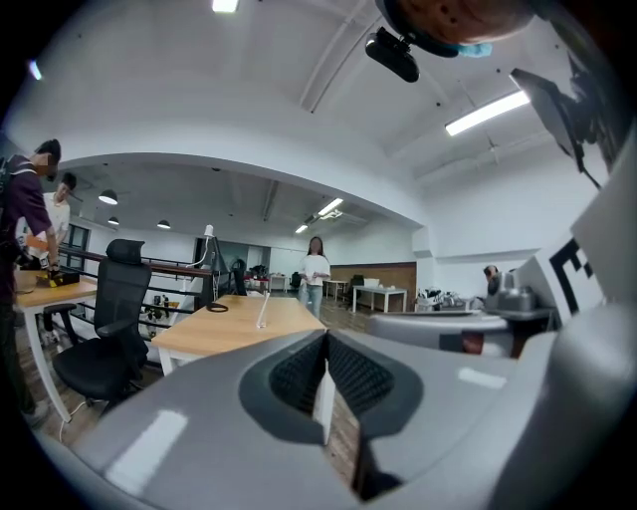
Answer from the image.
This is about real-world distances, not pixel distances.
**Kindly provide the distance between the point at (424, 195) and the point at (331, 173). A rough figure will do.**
2.4 m

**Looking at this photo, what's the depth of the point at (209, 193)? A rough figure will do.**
4.0 m

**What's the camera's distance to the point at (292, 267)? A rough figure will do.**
5.8 m

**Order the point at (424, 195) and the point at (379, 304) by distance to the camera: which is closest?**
The point at (424, 195)

